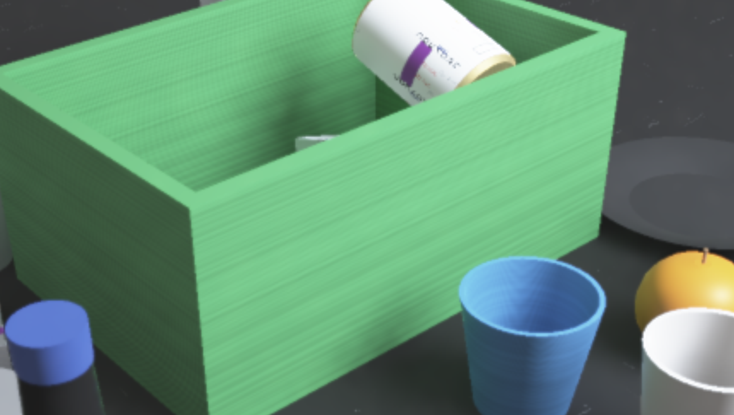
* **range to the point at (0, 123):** 765 millimeters
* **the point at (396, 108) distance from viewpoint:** 1019 millimeters
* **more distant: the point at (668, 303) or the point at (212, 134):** the point at (212, 134)
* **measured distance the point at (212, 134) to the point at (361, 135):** 270 millimeters
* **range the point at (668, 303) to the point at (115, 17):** 855 millimeters
